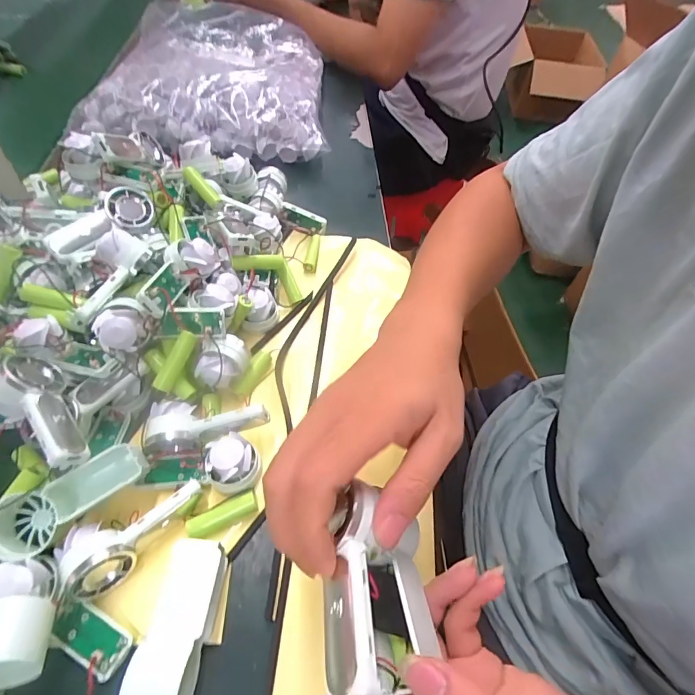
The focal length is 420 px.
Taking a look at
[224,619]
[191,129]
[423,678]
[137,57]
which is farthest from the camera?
[137,57]

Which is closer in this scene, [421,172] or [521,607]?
[521,607]

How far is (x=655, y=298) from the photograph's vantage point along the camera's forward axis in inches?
10.28

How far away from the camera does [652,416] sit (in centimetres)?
25.4

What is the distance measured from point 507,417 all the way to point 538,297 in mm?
1034

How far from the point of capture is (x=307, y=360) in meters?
0.391

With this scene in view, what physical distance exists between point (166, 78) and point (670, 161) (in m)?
0.557

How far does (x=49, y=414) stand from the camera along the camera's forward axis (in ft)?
0.893

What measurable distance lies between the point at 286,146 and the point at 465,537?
0.526 m

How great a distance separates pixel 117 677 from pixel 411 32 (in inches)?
37.10

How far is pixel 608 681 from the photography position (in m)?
0.325

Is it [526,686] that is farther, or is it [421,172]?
[421,172]

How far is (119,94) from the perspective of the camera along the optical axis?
1.639ft

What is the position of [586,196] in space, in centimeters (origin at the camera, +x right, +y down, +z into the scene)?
(16.2, -10.3, 28.2)

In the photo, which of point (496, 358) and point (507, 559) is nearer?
point (507, 559)

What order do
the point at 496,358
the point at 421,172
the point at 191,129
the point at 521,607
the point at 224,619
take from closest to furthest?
the point at 224,619 < the point at 521,607 < the point at 191,129 < the point at 496,358 < the point at 421,172

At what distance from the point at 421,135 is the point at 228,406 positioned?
780mm

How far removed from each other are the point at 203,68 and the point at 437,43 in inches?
18.91

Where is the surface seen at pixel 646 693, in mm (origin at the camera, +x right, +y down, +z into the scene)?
(235, 271, 325)

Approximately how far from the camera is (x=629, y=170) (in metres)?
0.242

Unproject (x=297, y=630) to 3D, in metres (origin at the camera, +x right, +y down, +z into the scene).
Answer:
(-0.033, 0.186, 0.274)

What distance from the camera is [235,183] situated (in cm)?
45.9

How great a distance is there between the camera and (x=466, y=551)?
0.436 m
